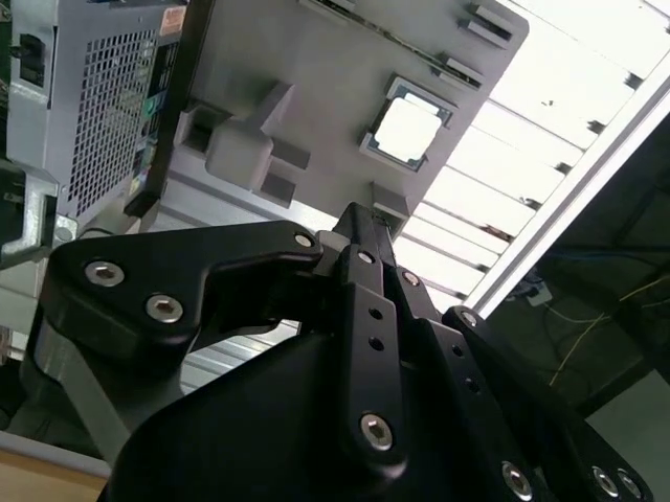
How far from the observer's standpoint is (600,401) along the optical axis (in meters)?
1.705

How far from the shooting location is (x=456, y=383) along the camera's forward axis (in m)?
0.082

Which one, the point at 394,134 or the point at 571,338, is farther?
the point at 571,338

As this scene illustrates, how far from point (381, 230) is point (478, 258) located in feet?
0.965

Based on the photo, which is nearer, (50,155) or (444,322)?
(444,322)

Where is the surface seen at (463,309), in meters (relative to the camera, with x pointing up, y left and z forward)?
(-0.018, -0.039, 0.124)

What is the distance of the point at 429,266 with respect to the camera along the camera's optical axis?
1.390 feet

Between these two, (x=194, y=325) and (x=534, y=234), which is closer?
(x=194, y=325)

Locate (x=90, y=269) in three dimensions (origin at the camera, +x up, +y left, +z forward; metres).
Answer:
(-0.004, 0.042, 0.070)

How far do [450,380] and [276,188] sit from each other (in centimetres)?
28.9

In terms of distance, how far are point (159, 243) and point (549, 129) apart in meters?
0.355

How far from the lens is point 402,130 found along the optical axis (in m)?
0.328

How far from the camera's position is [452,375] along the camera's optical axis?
8.3 centimetres

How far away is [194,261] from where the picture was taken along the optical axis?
0.085 meters

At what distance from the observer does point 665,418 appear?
4.941 ft

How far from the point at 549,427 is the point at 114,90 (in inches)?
10.36

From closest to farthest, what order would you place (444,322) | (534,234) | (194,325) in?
(194,325), (444,322), (534,234)

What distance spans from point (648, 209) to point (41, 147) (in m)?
1.497

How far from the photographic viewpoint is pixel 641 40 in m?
0.309

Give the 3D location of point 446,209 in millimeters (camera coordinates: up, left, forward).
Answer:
(37, -106, 390)

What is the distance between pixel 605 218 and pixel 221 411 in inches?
57.56

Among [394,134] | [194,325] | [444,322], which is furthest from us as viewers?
[394,134]

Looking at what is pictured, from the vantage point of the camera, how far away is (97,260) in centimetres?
7.3
